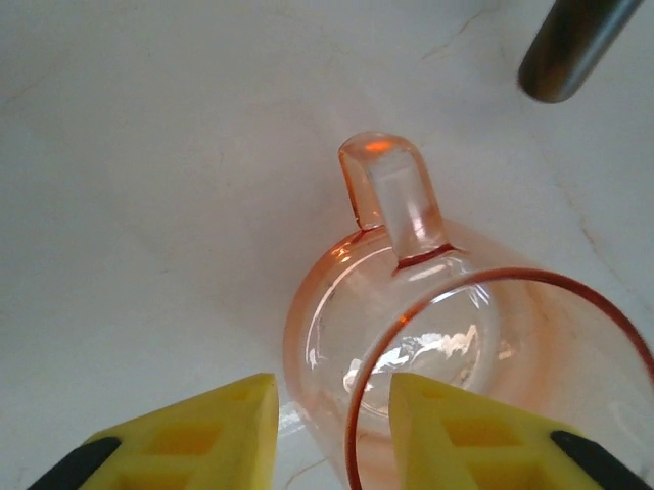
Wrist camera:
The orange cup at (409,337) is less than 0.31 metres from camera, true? Yes
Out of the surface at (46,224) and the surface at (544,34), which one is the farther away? The surface at (46,224)
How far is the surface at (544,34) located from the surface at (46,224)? 0.193 metres
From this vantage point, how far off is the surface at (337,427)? 0.170 metres
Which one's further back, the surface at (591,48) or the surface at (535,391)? The surface at (535,391)
